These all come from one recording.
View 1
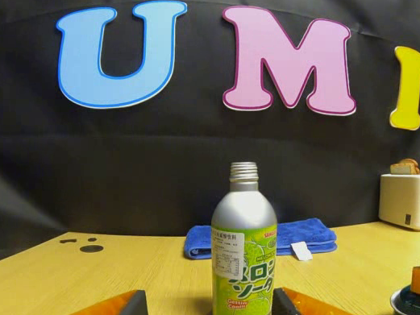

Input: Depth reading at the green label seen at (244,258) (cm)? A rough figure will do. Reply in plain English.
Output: Estimated at 21 cm.
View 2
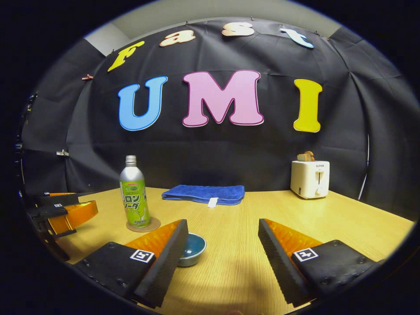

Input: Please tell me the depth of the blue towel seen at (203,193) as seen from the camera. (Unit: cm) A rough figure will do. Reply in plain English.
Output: Its depth is about 58 cm.
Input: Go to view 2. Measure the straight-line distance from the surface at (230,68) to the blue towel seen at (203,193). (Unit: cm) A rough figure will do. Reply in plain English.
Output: Looks like 68 cm.
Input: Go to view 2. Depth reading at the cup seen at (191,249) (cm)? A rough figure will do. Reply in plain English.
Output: That's 16 cm.
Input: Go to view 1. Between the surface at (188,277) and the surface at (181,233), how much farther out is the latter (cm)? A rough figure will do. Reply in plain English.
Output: The gap is 23 cm.
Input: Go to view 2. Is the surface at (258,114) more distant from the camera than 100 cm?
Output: nope
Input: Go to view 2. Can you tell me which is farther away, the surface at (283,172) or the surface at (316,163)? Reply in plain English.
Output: I think the surface at (283,172).
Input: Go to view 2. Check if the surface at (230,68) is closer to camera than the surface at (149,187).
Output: yep
